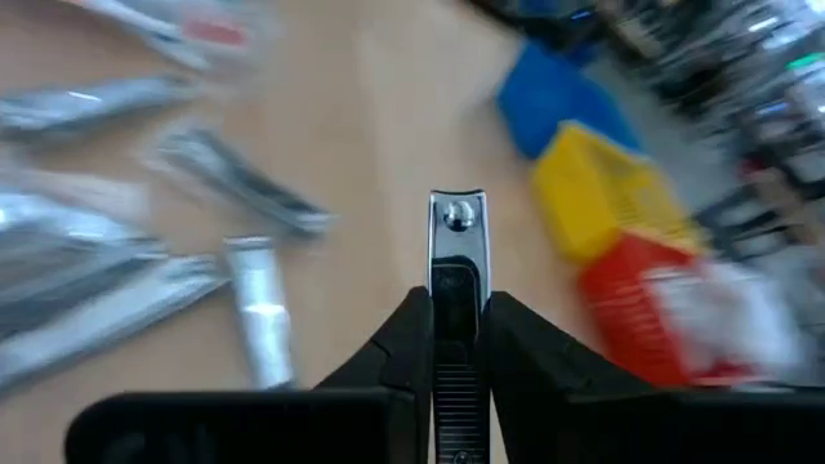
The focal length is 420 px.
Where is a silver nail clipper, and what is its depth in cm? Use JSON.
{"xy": [250, 253], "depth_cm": 17.4}
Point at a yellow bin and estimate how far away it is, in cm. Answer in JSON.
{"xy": [602, 191], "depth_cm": 31.3}
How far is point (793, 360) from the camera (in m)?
0.285
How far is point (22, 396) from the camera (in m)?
0.115
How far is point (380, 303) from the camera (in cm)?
20.8
